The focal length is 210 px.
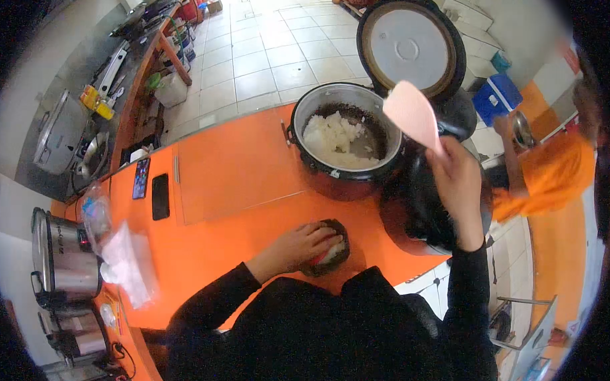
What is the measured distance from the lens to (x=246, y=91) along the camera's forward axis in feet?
5.642

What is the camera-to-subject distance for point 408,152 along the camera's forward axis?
0.408 metres

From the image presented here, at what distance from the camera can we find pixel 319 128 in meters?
0.522

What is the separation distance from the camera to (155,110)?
4.995 feet

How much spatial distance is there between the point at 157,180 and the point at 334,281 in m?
0.684

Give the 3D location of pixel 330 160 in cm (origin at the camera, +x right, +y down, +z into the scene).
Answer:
(6.6, -7.8, 52.5)

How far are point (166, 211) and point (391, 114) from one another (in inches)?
27.52

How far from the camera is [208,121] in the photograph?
702 millimetres

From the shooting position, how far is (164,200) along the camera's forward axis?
1.941 ft

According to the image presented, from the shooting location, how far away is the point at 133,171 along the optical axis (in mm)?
623

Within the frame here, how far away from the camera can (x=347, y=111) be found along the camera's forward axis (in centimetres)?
53.0

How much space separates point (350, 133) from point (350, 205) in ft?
0.648

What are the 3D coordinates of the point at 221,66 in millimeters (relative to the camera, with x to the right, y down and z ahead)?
(-934, -1420, 1870)

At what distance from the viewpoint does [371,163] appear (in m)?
0.475

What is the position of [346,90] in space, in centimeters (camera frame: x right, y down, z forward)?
(10.8, -25.4, 47.0)
